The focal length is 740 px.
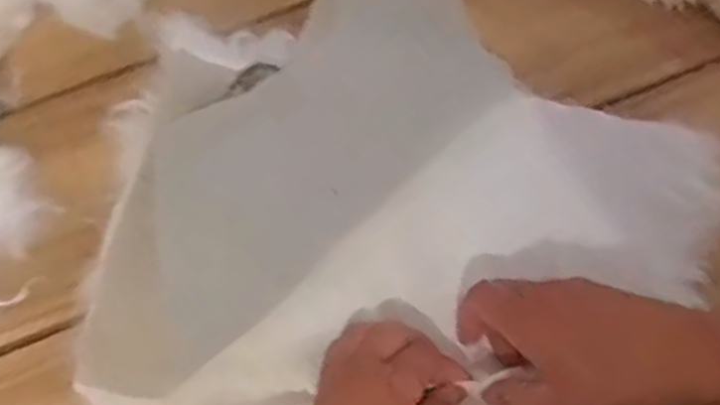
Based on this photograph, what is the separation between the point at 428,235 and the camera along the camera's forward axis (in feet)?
1.624

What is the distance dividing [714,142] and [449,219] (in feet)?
0.633

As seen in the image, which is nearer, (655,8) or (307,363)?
(307,363)

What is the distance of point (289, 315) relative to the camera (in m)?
0.466

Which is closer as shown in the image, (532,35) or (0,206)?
(0,206)

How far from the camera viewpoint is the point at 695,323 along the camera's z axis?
0.393m

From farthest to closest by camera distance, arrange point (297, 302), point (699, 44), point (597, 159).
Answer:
point (699, 44), point (597, 159), point (297, 302)

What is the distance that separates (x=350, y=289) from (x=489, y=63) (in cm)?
20.0

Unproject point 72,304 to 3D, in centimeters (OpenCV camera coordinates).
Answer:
(-19.6, 6.9, 47.8)

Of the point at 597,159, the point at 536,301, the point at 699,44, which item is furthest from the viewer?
the point at 699,44

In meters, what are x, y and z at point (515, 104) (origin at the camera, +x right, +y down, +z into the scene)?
(0.105, -0.069, 0.533)

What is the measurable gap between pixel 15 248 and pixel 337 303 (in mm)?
227

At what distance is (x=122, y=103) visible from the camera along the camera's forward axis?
0.512m

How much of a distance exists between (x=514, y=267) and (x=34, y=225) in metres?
0.329

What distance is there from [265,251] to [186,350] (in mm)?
79

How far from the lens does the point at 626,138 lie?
20.95 inches

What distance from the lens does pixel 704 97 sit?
1.868 ft

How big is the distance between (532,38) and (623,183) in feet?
0.462

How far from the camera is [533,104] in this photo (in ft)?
1.760

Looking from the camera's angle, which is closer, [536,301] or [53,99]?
[536,301]

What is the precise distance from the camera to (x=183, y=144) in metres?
0.493

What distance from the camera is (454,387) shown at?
44.8 cm

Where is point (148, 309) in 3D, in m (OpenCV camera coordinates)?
(-0.136, 0.068, 0.455)
